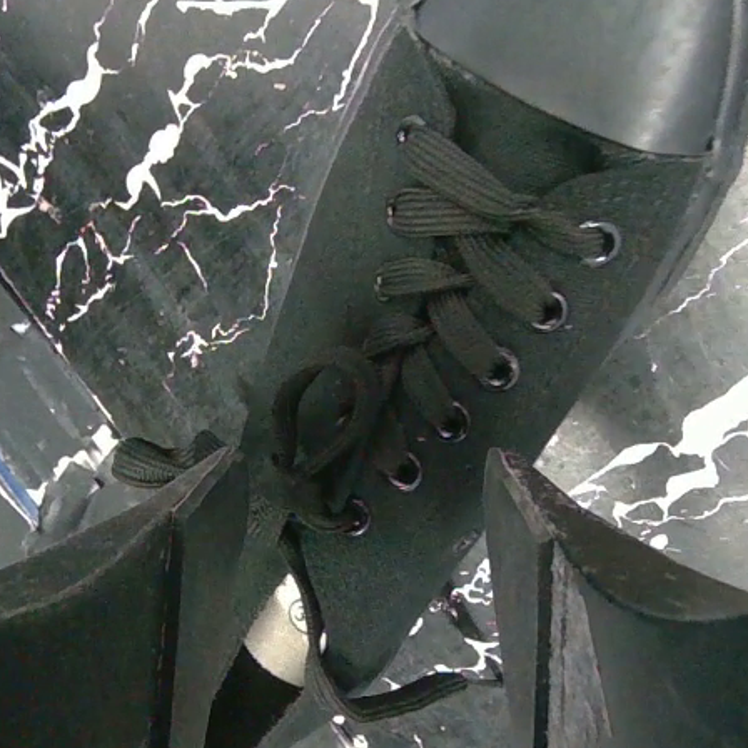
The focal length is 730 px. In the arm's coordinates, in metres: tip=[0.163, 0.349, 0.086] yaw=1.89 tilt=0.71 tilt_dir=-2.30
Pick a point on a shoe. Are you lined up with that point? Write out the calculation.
Shoe: at (553, 109)
Where the gripper would land if lowered straight down: (392, 440)
Error right in the image ≈ 0.031 m
Error up in the image ≈ 0.071 m
Image right, in the arm's axes = (cos(yaw), sin(yaw)) = (cos(1.89), sin(1.89)) = (-0.314, 0.949)
Image up, in the arm's axes = (-sin(yaw), cos(yaw)) = (-0.949, -0.314)
Move = error right · image right + error up · image up = 0.031 · (-0.314, 0.949) + 0.071 · (-0.949, -0.314) = (-0.077, 0.007) m
Goal = tip + move = (0.163, 0.349) + (-0.077, 0.007) = (0.086, 0.356) m
Length of the move = √((-0.077)² + 0.007²) = 0.077 m
Lined up (within 0.02 m)? 0.077 ≥ 0.02, so no
